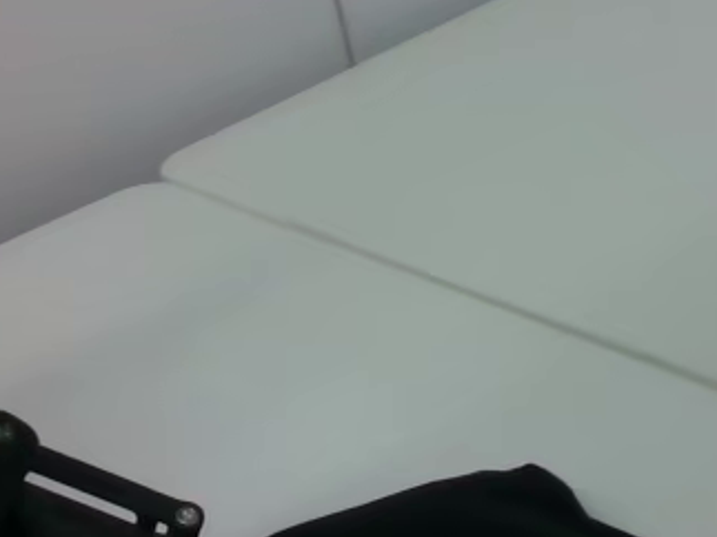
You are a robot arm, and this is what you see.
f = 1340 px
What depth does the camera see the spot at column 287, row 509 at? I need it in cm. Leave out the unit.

48.4

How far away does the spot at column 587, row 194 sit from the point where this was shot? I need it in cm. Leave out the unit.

66.6

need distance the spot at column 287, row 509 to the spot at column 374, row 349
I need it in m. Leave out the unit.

0.110

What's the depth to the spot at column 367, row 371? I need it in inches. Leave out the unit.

22.0

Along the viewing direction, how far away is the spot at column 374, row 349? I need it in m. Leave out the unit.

0.576

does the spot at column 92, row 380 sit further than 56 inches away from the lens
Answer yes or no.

no

